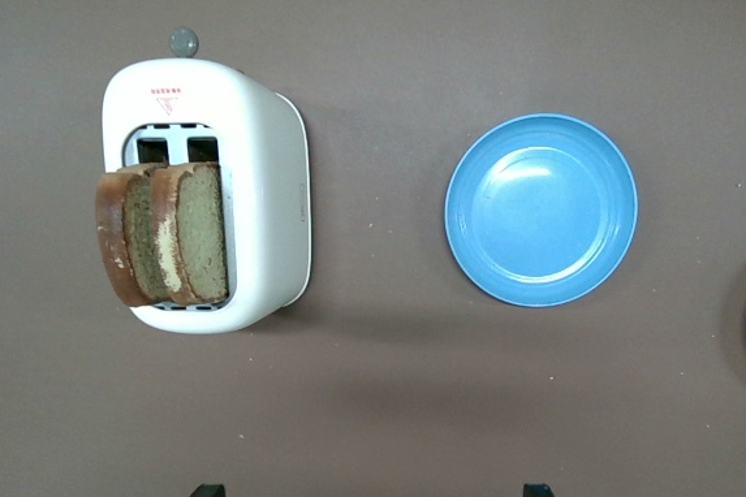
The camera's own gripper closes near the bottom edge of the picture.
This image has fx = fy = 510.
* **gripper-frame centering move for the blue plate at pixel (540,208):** right: 6.0 inches, up: 5.2 inches
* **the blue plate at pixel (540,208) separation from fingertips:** 17.2 inches
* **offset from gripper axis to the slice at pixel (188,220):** left: 5.8 inches, up: 4.1 inches
